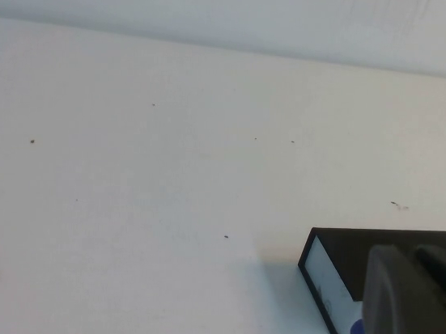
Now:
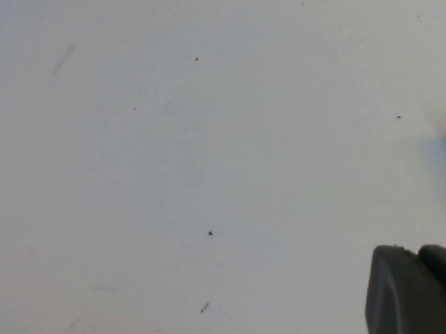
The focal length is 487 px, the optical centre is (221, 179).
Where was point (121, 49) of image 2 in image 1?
out of view
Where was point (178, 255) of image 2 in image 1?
out of view
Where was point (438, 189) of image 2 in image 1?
[254, 315]
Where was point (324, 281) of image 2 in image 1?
out of view
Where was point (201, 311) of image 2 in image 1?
out of view
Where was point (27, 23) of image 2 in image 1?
out of view
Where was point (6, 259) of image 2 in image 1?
out of view
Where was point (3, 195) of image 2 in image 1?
out of view
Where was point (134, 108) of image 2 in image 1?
out of view
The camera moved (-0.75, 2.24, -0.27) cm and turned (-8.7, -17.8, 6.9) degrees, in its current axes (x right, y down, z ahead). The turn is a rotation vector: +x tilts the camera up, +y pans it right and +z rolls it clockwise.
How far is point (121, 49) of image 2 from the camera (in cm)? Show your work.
In image 1: out of view, so can't triangulate
Depth: about 38.8 cm
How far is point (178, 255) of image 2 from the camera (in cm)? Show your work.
In image 1: out of view, so can't triangulate
Depth: about 26.5 cm
